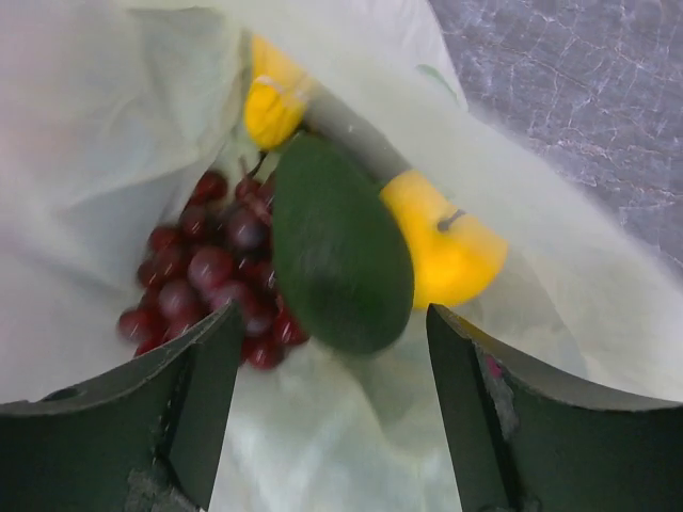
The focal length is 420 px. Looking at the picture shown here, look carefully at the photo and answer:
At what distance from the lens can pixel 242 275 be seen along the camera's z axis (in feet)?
0.666

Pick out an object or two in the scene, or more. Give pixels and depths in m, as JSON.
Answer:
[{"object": "yellow-orange round fruit", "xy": [454, 256], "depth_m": 0.198}, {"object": "dark green oval fruit", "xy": [342, 256], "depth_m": 0.166}, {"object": "yellow pear", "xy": [272, 101], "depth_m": 0.236}, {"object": "bag", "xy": [96, 139], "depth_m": 0.194}]

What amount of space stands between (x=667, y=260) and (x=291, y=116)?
0.256 metres

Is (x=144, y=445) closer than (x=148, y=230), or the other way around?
(x=144, y=445)

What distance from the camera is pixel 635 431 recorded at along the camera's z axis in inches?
1.82

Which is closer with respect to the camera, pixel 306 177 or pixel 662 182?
pixel 306 177

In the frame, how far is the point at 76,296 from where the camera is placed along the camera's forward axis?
0.676 ft

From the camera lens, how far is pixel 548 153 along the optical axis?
0.276m

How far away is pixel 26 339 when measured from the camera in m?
0.179

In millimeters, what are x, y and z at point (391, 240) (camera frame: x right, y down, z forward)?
(21, -7, 173)

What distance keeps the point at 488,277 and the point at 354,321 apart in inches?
3.16

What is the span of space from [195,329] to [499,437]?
0.083m

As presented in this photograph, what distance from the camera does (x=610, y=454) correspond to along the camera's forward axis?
52 millimetres

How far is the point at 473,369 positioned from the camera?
0.099m

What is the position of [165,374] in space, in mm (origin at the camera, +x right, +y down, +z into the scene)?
(-36, 25, 87)

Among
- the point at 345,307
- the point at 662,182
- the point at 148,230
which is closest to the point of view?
the point at 345,307

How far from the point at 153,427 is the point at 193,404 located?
0.021 meters

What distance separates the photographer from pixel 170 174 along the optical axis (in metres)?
0.229
